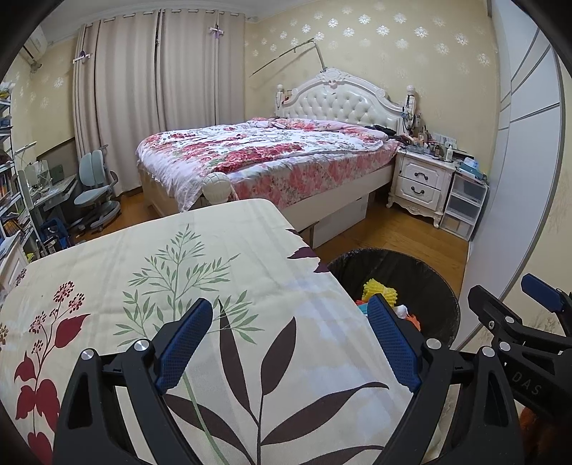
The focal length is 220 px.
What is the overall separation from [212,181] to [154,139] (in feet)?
4.889

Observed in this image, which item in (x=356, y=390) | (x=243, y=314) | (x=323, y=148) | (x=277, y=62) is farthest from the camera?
(x=277, y=62)

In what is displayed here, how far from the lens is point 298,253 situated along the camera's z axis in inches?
13.00

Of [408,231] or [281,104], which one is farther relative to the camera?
[281,104]

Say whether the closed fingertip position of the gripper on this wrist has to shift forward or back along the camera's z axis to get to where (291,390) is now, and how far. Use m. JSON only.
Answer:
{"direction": "forward", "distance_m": 0.032}

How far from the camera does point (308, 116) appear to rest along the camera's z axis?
2439mm

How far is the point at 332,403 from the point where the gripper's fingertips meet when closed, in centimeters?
11.8

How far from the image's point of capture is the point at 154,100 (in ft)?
6.429

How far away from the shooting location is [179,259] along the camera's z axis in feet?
1.011

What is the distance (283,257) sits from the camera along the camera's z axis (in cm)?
31.9

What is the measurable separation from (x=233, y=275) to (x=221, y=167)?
0.542 meters

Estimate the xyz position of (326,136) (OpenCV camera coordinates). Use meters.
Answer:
(0.281, -0.757, 1.447)

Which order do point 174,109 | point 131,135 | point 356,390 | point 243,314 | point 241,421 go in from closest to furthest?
point 241,421, point 356,390, point 243,314, point 131,135, point 174,109

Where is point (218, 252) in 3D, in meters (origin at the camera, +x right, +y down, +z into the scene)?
(-0.107, 0.018, 0.326)

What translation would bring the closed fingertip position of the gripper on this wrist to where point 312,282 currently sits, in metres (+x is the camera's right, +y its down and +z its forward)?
(0.033, 0.019, 0.150)

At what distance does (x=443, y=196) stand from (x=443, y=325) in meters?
1.618

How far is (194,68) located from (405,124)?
2.714 metres

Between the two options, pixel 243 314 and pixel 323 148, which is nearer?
pixel 243 314

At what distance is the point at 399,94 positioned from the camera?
1640 millimetres

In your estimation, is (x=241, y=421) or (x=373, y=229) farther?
(x=373, y=229)

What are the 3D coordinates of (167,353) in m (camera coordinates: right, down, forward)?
(-0.046, 0.043, 0.066)

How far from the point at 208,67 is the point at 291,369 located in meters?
3.431

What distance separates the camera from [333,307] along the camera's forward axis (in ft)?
0.810

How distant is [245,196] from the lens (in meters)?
0.767

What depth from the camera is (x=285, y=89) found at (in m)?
2.575

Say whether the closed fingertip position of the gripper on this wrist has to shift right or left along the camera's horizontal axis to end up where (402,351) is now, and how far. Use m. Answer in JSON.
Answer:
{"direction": "right", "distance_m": 0.046}

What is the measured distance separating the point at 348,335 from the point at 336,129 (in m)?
1.853
